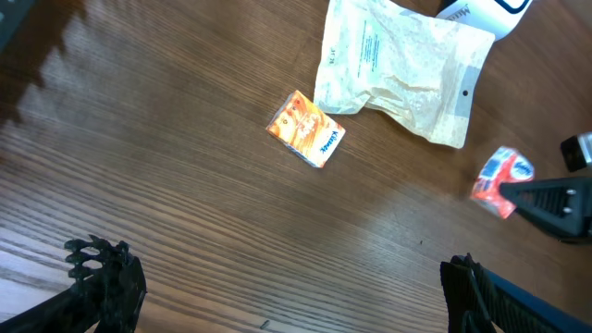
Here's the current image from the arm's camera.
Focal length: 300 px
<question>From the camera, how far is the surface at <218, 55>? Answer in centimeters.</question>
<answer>31.6 cm.</answer>
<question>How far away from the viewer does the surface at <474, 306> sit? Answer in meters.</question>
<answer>0.080 m.</answer>
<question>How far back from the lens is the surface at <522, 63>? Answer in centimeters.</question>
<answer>47.1 cm.</answer>
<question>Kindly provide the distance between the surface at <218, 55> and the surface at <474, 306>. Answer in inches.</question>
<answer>12.3 in.</answer>
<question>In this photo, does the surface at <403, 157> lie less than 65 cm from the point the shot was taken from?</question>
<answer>Yep.</answer>
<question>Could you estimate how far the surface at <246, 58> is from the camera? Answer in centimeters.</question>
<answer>32.6 cm.</answer>
